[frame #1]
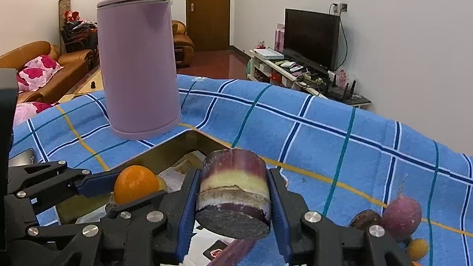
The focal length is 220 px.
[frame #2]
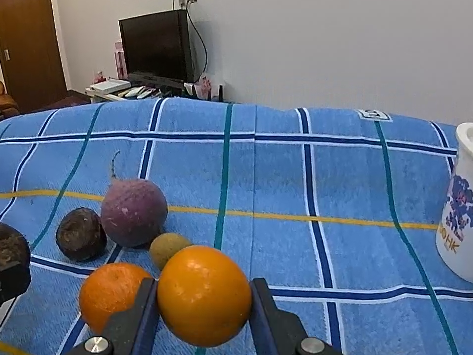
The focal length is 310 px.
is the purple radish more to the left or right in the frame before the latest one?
right
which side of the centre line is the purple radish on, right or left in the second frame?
left
